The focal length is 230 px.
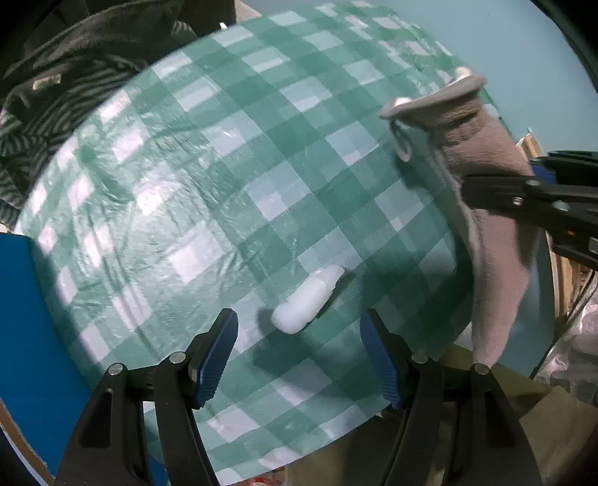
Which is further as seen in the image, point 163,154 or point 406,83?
point 406,83

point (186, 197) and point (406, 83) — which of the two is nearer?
point (186, 197)

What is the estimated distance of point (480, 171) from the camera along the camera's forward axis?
0.085m

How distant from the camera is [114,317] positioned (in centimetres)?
13.2

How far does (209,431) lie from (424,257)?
22.7 centimetres

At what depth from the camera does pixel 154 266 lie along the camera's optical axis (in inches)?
5.46

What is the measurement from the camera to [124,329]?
133 millimetres

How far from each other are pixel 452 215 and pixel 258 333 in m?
0.185

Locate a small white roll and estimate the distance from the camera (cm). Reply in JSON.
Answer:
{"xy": [307, 299], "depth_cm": 13.2}

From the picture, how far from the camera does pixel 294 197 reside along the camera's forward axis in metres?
0.152

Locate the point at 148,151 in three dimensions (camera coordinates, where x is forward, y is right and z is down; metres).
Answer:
(0.140, -0.117, -0.079)

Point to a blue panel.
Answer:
[34, 337]

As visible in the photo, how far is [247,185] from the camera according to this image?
0.148 m

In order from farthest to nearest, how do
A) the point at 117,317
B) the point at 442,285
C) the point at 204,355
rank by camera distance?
the point at 442,285
the point at 117,317
the point at 204,355

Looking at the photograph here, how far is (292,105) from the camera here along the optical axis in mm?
154

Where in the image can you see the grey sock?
[484,148]

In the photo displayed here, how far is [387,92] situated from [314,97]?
74mm

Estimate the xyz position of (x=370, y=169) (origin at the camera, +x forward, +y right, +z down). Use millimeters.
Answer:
(159, 55, -62)

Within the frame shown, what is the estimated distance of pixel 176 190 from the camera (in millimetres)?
142

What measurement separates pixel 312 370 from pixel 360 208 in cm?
12.1
